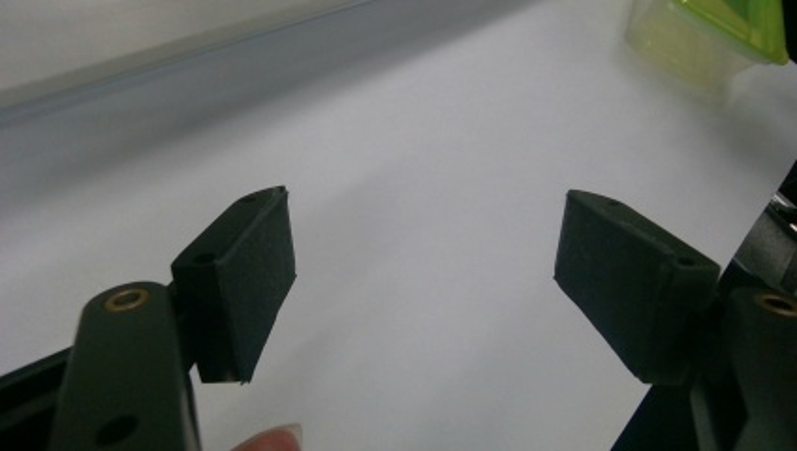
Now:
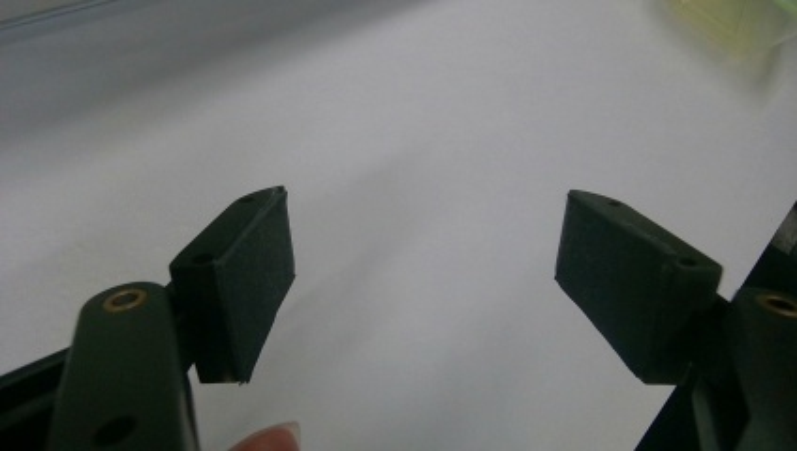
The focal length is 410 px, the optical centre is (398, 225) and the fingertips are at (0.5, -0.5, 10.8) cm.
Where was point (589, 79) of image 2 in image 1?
[557, 108]
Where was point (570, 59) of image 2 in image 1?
[539, 91]
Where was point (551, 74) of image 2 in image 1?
[522, 103]
